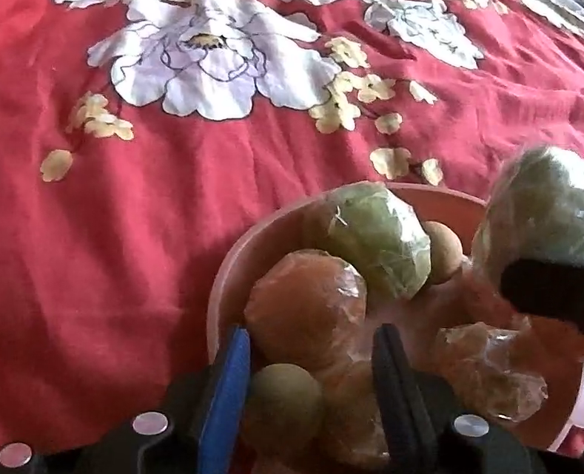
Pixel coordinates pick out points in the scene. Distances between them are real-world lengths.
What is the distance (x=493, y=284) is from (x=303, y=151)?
11.8 cm

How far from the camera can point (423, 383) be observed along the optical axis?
9.1 cm

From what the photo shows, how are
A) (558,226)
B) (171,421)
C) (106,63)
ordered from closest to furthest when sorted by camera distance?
(171,421), (558,226), (106,63)

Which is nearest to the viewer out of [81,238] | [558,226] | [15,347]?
[558,226]

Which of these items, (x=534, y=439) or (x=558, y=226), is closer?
(x=558, y=226)

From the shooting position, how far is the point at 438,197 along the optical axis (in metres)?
0.197

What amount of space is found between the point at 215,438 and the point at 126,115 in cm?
16.8

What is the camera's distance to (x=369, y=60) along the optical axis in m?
0.275

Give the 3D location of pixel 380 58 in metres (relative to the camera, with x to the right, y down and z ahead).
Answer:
(0.057, -0.116, 0.278)

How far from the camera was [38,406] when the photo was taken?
12.3 cm

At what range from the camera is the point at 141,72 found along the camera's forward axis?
0.226 metres

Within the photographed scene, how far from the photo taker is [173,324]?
0.145 m

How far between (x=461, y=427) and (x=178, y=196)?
14.1 cm

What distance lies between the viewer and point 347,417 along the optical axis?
121mm

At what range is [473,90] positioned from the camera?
263 mm

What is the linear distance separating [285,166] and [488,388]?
0.130 metres

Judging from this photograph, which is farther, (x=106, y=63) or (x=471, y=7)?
(x=471, y=7)

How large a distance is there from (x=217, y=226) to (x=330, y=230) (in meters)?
0.046

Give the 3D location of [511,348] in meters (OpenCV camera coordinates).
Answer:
(0.077, 0.040, 0.144)

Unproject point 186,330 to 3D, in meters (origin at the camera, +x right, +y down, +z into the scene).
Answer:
(-0.035, 0.031, 0.145)

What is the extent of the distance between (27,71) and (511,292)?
0.264 m

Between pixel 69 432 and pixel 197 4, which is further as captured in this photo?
pixel 197 4

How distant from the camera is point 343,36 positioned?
11.71 inches
